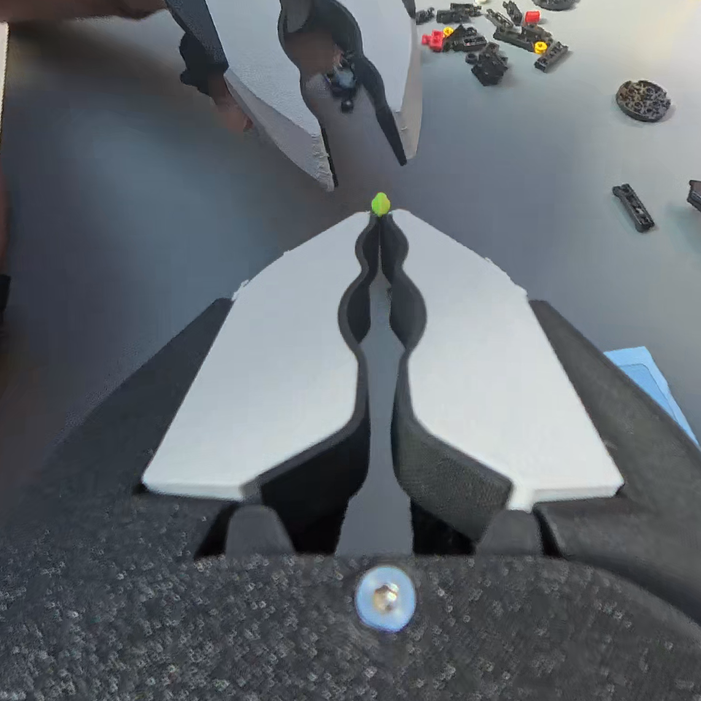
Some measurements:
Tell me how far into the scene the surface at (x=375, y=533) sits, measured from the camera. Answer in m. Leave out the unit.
0.21
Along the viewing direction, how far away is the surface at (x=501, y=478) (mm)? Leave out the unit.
68
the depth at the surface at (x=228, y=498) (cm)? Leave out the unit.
7
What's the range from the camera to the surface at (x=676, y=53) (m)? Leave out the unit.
0.28
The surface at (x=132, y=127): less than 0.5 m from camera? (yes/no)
Yes.
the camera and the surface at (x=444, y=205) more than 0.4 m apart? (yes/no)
No.
